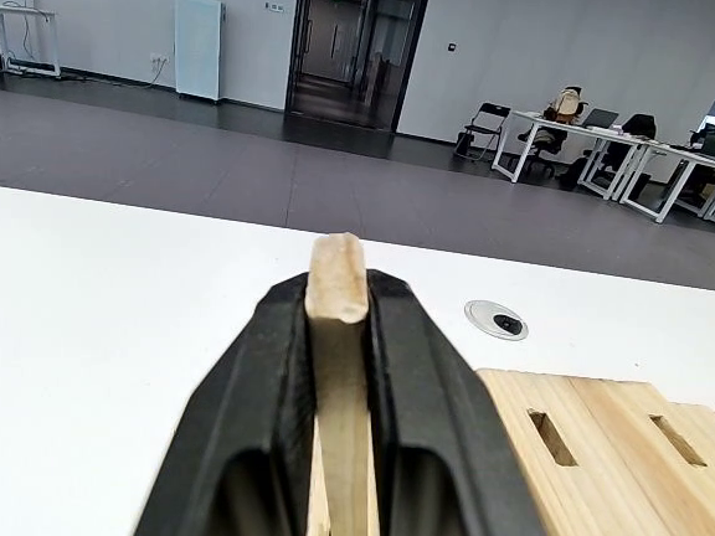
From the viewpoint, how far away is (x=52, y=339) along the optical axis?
0.25 metres

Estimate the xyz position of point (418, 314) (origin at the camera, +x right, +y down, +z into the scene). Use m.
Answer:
(0.012, 0.009, 0.071)

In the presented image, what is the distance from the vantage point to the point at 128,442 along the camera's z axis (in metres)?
0.20

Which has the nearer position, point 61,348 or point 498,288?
point 61,348

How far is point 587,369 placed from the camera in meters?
0.34

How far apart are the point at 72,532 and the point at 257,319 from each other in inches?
6.57

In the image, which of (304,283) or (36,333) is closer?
(304,283)

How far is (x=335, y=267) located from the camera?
0.276ft

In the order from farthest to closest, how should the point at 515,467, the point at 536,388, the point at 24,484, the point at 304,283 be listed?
the point at 536,388, the point at 24,484, the point at 304,283, the point at 515,467

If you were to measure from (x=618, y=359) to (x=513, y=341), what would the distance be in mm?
109

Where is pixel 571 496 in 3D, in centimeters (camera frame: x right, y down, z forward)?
(9.8, 10.5, 17.0)

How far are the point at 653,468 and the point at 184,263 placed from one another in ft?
1.23

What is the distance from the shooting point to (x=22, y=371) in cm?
22.1

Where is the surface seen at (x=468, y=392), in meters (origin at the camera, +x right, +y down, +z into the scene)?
(0.018, 0.020, 0.059)

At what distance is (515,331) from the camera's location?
0.37 m

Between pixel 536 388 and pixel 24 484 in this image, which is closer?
pixel 24 484

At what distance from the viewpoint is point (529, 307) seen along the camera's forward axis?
41.9 centimetres

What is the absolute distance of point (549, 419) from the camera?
210 millimetres

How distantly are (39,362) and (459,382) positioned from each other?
27.0cm

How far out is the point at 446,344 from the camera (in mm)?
65

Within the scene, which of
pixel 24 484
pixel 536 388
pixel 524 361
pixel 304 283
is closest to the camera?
pixel 304 283

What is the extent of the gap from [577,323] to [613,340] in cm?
3.6

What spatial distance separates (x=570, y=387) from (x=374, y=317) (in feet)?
0.72
